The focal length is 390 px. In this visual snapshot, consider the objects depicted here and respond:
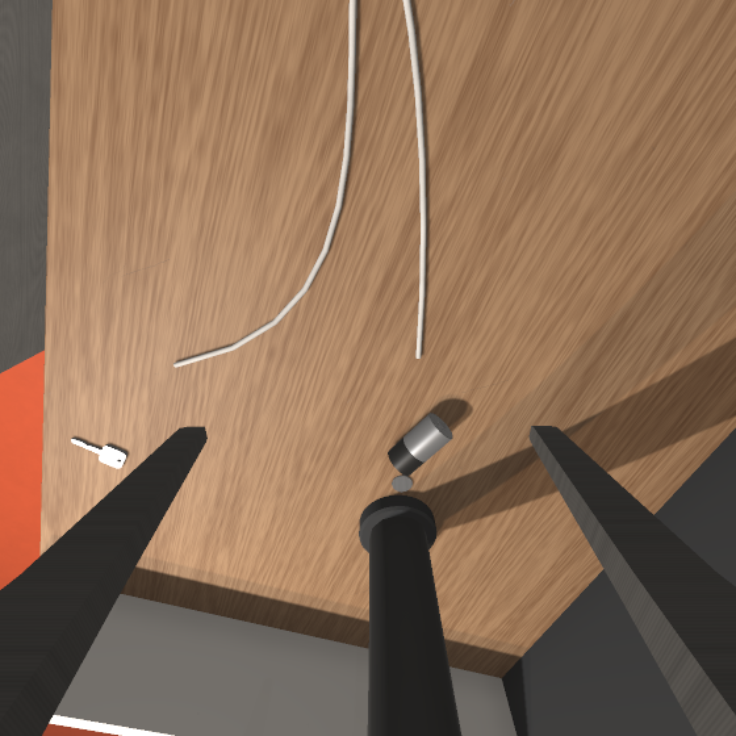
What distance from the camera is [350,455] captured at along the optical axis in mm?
426

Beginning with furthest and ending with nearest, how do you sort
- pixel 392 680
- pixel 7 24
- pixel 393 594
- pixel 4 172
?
pixel 4 172 > pixel 7 24 > pixel 393 594 > pixel 392 680

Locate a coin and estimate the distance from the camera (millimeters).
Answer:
(401, 483), 440 millimeters

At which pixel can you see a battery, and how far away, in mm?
(419, 444), 382 mm

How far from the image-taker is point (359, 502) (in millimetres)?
455

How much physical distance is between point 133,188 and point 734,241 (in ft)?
1.624

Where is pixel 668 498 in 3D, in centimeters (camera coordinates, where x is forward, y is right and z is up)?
(45.3, 34.6, -15.1)

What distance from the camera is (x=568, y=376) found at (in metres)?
0.385

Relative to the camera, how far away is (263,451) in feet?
1.390

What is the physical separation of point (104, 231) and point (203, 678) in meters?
0.515

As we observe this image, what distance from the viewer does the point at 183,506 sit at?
458 millimetres

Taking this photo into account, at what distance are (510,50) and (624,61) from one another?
0.268 ft

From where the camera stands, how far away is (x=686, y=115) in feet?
0.954

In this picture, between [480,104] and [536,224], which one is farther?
[536,224]

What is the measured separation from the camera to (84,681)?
438 mm

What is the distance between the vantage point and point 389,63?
277mm

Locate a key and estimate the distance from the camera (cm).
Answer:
[105, 452], 42.0 cm

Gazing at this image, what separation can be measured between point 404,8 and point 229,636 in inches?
27.18

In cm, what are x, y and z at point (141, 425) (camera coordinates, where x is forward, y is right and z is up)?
(40.9, -23.6, -5.9)

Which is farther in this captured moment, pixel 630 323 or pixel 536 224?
pixel 630 323
